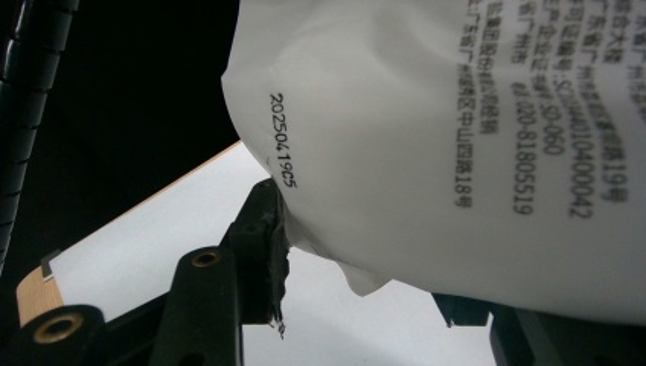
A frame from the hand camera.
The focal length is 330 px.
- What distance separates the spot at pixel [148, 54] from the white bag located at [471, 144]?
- Straight-line distance, the spot at pixel [148, 54] to the white bag located at [471, 144]: 109 cm.
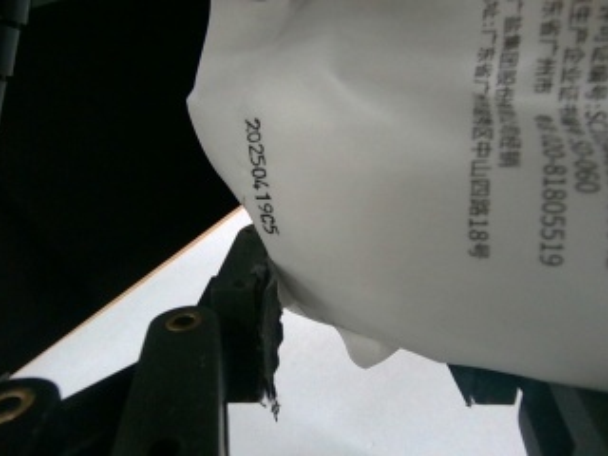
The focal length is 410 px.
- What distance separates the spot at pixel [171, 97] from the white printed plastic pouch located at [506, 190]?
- Straight-line distance, the spot at pixel [171, 97] to the white printed plastic pouch located at [506, 190]: 116 cm.
